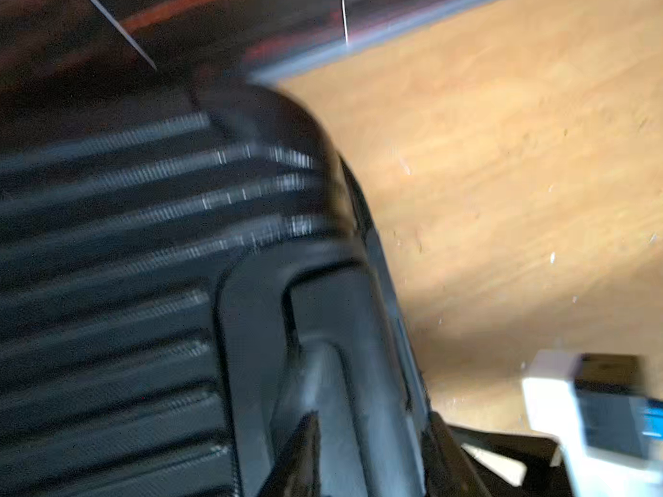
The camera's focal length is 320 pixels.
How far should I advance the hand so its fingertips are level with the suitcase at [66, 278]? Answer not visible if you can't see it.

about 5.5 cm

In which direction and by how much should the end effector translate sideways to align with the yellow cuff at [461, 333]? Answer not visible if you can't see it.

not visible

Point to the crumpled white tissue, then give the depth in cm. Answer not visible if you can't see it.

not visible

